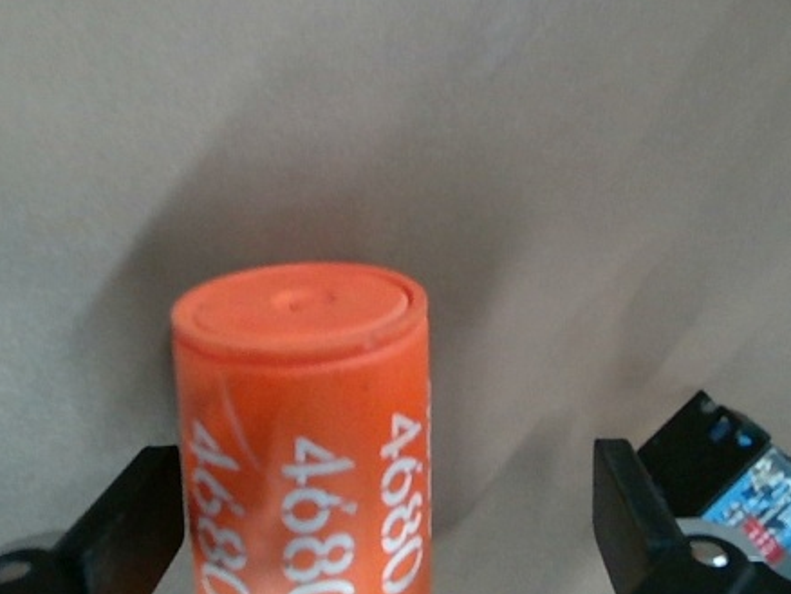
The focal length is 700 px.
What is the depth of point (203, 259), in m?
0.146
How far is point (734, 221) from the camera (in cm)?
16.9
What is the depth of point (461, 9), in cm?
14.7
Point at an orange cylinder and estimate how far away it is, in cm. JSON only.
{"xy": [298, 358], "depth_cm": 11.0}
